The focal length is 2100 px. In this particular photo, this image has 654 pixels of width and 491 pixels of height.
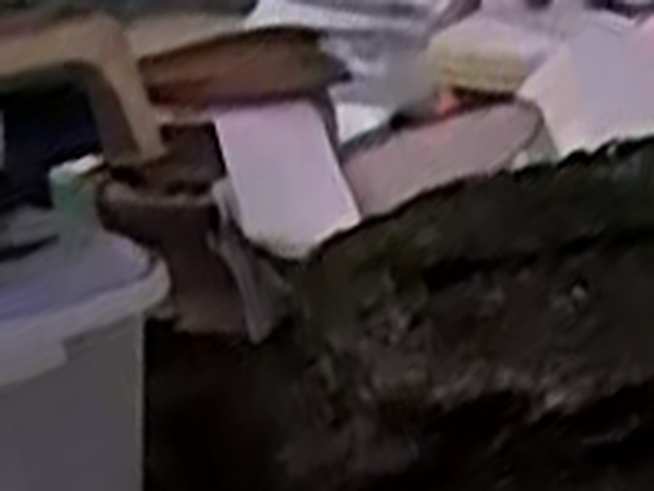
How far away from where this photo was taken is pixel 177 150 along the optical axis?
1.243 metres

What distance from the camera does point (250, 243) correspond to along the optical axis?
4.000 feet

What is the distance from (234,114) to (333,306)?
23.74 inches

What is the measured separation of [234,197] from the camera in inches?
47.67

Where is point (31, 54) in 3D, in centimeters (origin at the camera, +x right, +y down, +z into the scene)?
(-13.7, -8.8, 98.5)

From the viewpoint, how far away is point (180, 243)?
123.8 centimetres

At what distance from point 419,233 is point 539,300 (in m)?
0.076

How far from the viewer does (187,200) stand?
122.3 cm

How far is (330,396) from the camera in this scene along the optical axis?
65.1 centimetres

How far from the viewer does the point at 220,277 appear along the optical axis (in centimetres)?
123.5

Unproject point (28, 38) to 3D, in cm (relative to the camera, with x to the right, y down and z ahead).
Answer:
(-14.0, -9.7, 99.6)

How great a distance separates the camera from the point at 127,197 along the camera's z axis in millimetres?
1232

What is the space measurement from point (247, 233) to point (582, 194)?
1.653 ft

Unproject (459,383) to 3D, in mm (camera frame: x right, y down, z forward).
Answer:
(39, 40, 610)

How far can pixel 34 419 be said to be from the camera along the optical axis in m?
0.919
